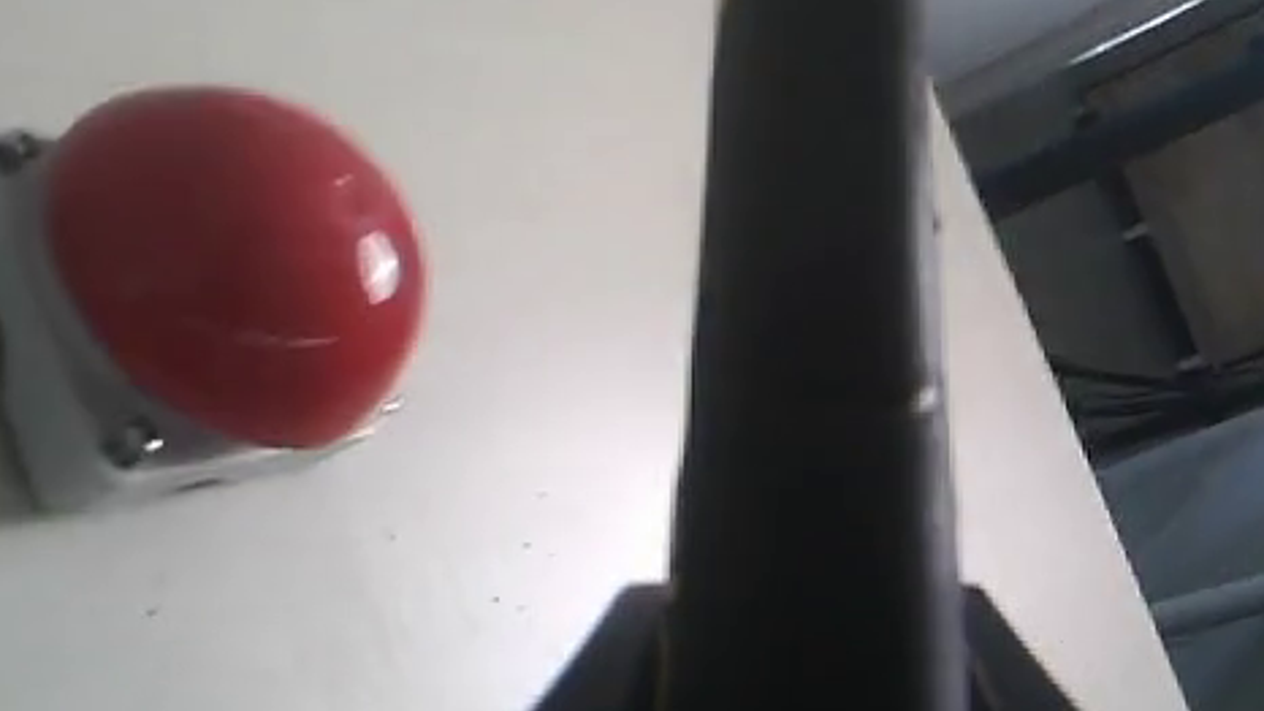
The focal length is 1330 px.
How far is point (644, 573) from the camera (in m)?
0.46
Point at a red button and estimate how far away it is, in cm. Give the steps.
Pixel: (234, 245)
Endpoints: (158, 397), (302, 110)
Span in pixels = √((302 − 158)² + (397 − 110)²) = 321 px
True span ≈ 7.1 cm
Distance from the camera = focal length × true span / span in pixels = 1330 × 7.1 / 321 = 29.4 cm
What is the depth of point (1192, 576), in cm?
219.8
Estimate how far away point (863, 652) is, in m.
0.08
